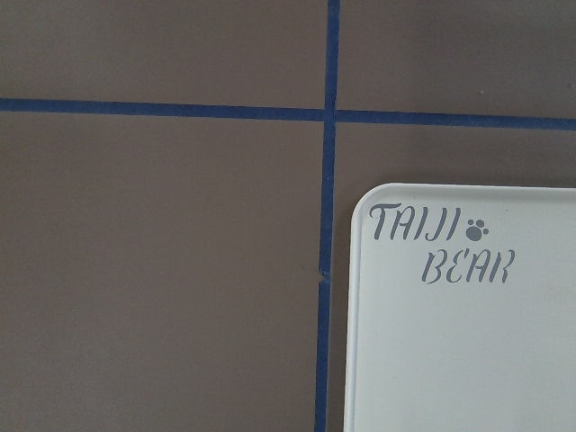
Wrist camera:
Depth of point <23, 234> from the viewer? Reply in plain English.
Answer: Point <23, 234> lies at roughly 13.4 in from the camera.
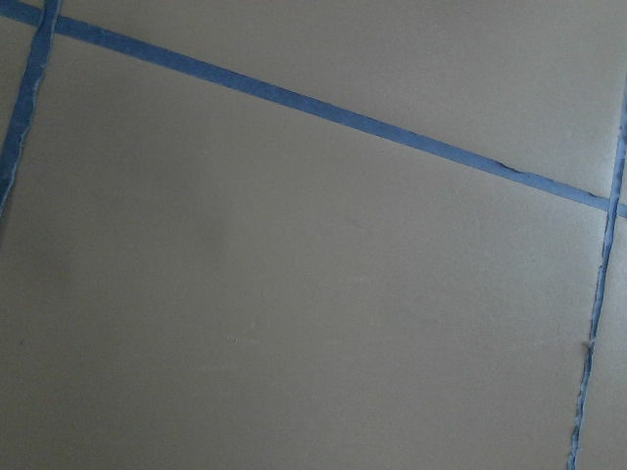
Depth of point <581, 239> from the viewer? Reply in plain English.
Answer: Point <581, 239> lies at roughly 13.5 in from the camera.
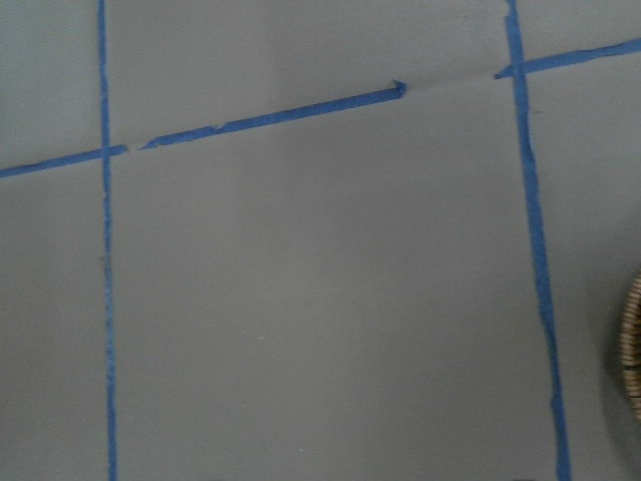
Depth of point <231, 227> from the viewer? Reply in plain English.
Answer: Point <231, 227> lies at roughly 16.8 in from the camera.
